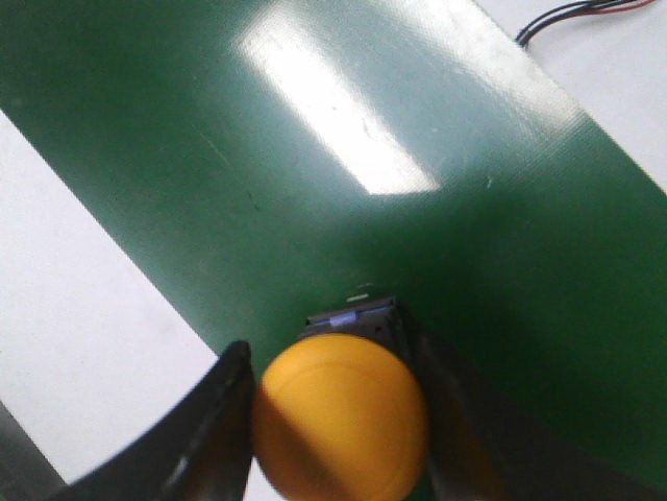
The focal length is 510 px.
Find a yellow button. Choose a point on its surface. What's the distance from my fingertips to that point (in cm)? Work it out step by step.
Where the fingertips would meet: at (343, 379), depth ≈ 11.7 cm
Yellow button: at (341, 423), depth ≈ 9.2 cm
Forward = object depth − fingertip depth = 9.2 − 11.7 = -2.5 cm
Right of the fingertips ≈ -0.1 cm
Down from the fingertips ≈ 0.1 cm
Total distance = √(forward² + right² + down²) = √((-2.5)² + (-0.1)² + 0.1²) = 2.5 cm
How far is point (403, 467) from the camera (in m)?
0.091
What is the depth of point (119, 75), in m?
0.189
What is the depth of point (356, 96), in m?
0.175
